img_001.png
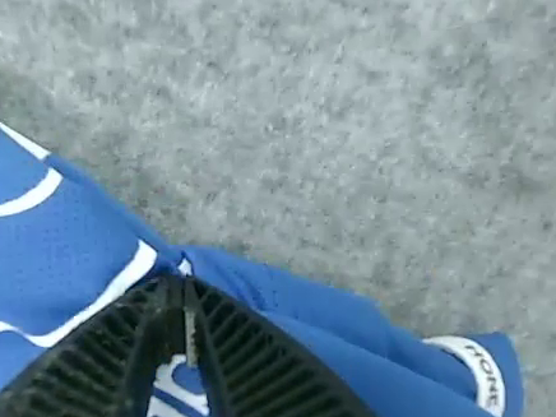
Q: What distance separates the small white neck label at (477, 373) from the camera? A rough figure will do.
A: Looking through the camera, the small white neck label at (477, 373) is about 151 mm away.
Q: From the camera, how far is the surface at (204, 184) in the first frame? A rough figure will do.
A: The depth of the surface at (204, 184) in the first frame is 144 mm.
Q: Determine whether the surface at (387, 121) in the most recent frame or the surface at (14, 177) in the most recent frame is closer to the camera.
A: For the surface at (387, 121) in the most recent frame versus the surface at (14, 177) in the most recent frame, closer to the camera is the surface at (14, 177) in the most recent frame.
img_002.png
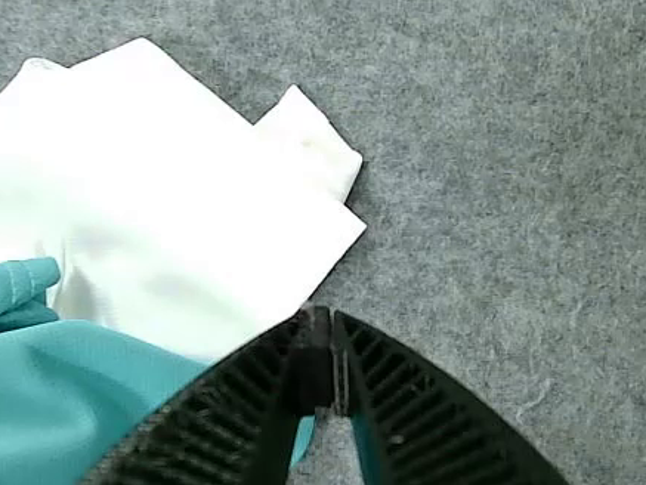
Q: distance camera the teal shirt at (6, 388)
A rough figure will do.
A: The estimated depth of the teal shirt at (6, 388) from the camera is 180 mm.
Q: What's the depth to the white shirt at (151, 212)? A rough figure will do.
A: The depth of the white shirt at (151, 212) is 236 mm.
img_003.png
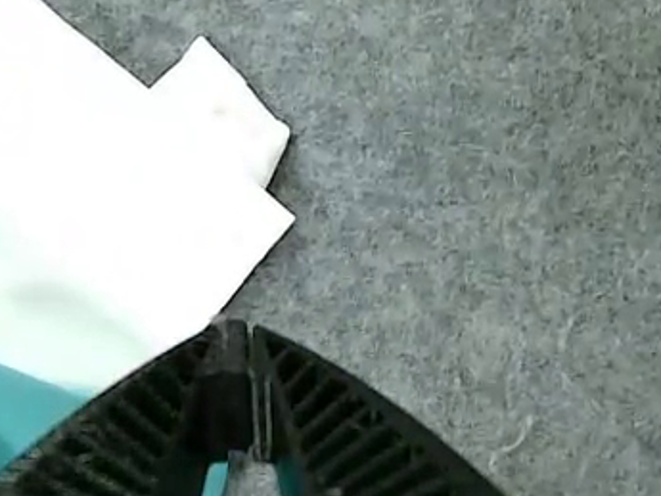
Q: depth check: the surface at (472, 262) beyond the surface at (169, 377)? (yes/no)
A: yes
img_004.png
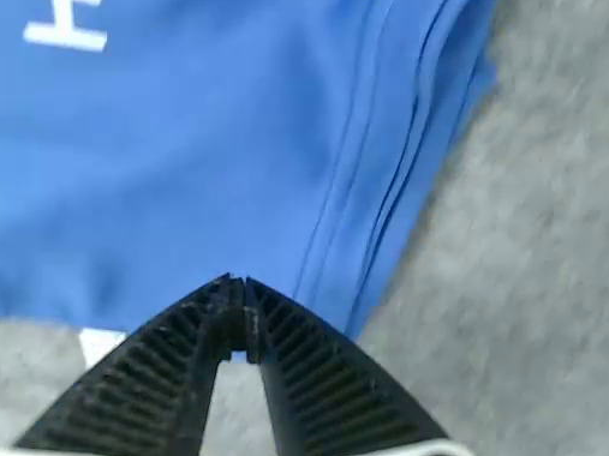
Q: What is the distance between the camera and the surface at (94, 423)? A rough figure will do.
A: The surface at (94, 423) has a depth from the camera of 86 mm.
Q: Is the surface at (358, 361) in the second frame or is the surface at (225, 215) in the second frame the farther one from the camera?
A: Comparing how far the surface at (358, 361) in the second frame and the surface at (225, 215) in the second frame are from the camera, the farther is the surface at (225, 215) in the second frame.
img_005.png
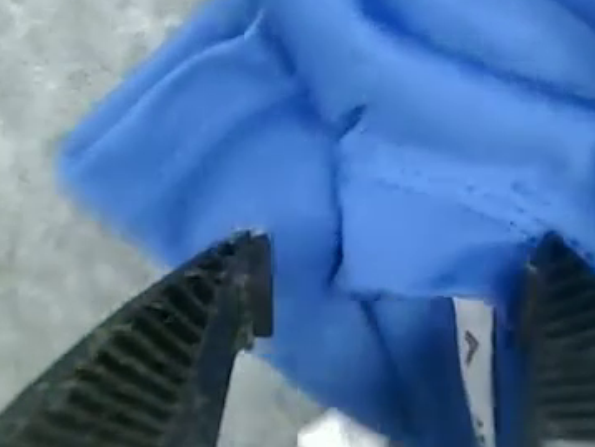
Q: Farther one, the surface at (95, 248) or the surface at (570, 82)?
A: Of the surface at (95, 248) and the surface at (570, 82), the one sitting further away is the surface at (95, 248).
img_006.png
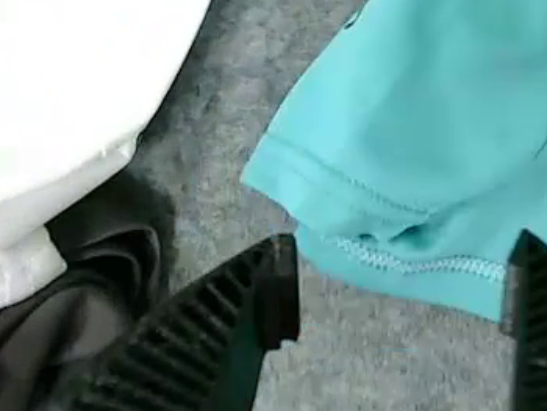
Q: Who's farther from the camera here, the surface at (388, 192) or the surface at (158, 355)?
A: Seen from the camera, of the surface at (388, 192) and the surface at (158, 355) the further one is the surface at (388, 192).
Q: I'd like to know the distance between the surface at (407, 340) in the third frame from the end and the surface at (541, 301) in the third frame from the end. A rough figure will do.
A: Measured in 3D, the distance from the surface at (407, 340) in the third frame from the end to the surface at (541, 301) in the third frame from the end is 48 mm.
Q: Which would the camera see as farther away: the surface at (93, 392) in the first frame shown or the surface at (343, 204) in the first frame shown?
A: Of the surface at (93, 392) in the first frame shown and the surface at (343, 204) in the first frame shown, the more distant from the viewpoint is the surface at (343, 204) in the first frame shown.
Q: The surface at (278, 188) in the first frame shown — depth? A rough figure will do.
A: The surface at (278, 188) in the first frame shown appears at a camera distance of 147 mm.
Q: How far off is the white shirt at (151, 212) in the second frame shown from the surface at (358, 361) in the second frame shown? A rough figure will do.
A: Measured point to point, the surface at (358, 361) in the second frame shown and the white shirt at (151, 212) in the second frame shown are 142 mm apart.
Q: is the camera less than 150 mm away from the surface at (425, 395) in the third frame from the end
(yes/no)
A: no
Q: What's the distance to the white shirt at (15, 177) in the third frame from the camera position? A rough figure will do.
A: The white shirt at (15, 177) in the third frame sits 229 mm from the camera.
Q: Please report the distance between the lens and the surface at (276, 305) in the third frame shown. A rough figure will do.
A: The surface at (276, 305) in the third frame shown sits 248 mm from the camera.
